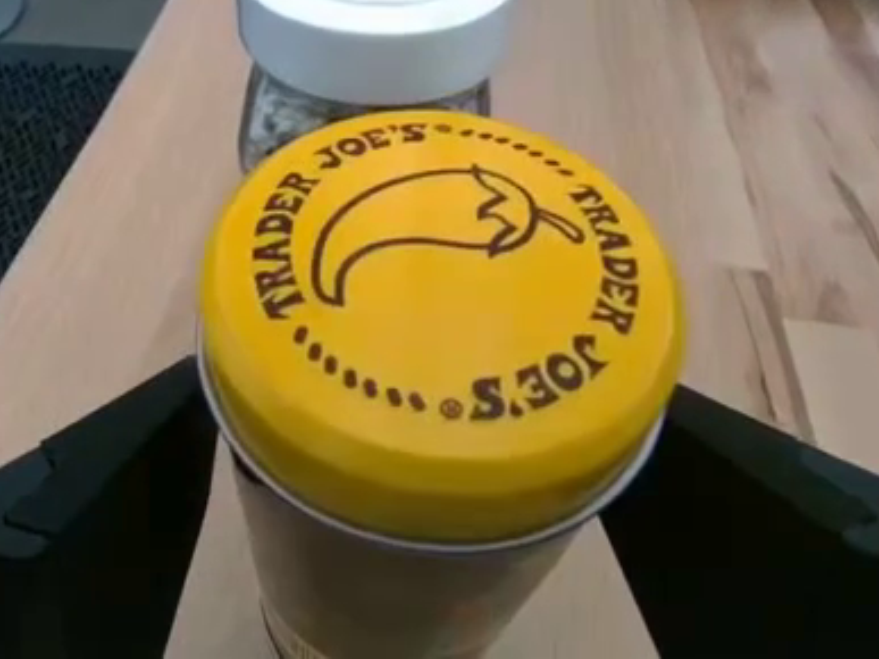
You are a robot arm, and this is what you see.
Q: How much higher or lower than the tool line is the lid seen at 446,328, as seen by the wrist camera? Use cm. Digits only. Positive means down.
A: -2.6
